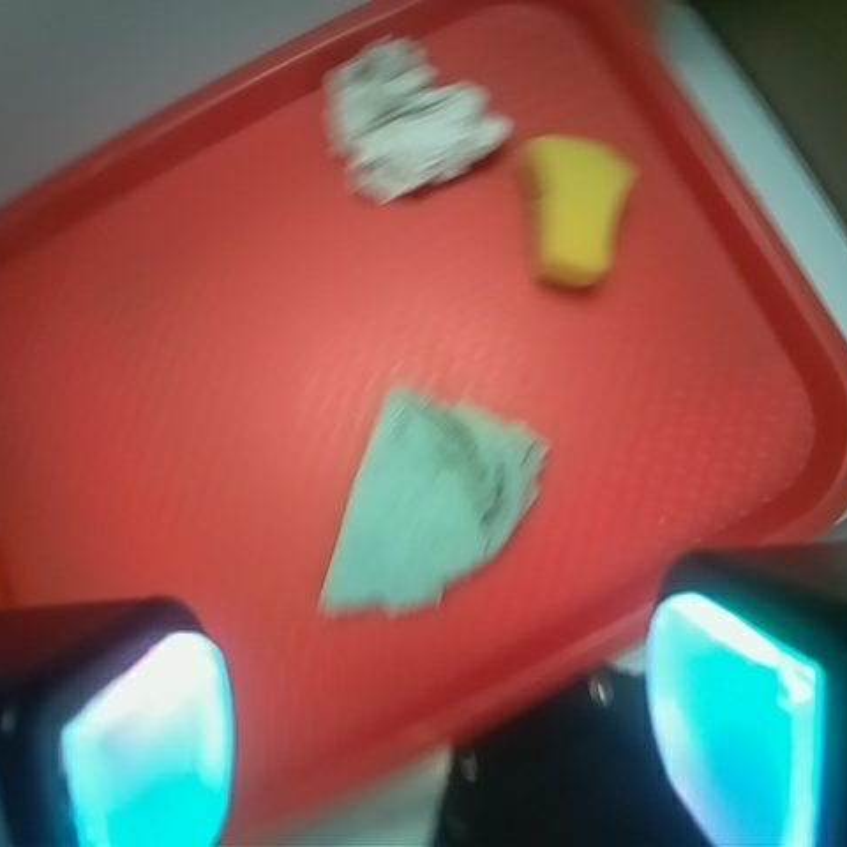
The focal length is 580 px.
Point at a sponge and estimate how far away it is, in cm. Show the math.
Location: (577, 177)
Endpoints: (579, 138), (579, 286)
Span in the image = 286 - 138 = 148 px
Real span ≈ 6.2 cm
Depth = focal length · real span / span in the image = 580 · 6.2 / 148 = 24.3 cm
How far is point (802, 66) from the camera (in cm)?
24.0
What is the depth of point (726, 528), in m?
0.24
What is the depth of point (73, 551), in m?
0.25
